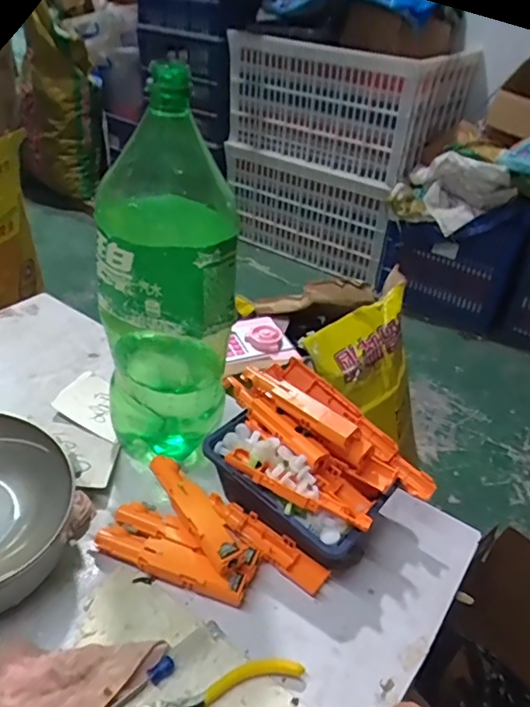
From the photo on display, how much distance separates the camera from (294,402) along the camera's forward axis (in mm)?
457

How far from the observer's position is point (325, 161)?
183.0 cm

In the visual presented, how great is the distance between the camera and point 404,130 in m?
1.57

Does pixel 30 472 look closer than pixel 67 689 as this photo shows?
No

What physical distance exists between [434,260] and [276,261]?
621 mm

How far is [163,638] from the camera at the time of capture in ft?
1.25

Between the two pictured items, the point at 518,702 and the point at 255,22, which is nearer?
the point at 518,702

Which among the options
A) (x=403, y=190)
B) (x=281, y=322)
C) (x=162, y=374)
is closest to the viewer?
(x=162, y=374)

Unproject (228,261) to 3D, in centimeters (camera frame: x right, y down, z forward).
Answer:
(-2.6, -6.7, 40.1)

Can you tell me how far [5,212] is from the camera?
103.0 cm

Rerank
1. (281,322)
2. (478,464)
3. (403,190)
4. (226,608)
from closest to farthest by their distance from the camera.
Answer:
(226,608), (281,322), (478,464), (403,190)

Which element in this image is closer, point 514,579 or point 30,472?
point 30,472

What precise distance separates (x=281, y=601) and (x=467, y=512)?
1069mm

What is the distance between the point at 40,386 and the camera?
57.5cm

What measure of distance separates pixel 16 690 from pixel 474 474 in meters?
1.29

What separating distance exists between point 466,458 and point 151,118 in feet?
4.34

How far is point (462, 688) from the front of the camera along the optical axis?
990mm

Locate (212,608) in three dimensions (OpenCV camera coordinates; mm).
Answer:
(-38, 185, 400)

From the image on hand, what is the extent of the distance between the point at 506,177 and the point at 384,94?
1.321ft

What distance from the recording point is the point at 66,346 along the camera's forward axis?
24.75 inches

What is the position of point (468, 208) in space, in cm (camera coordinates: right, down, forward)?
(59.1, -42.2, 160.4)

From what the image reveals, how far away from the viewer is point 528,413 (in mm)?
1595

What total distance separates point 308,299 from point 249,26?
1.35m
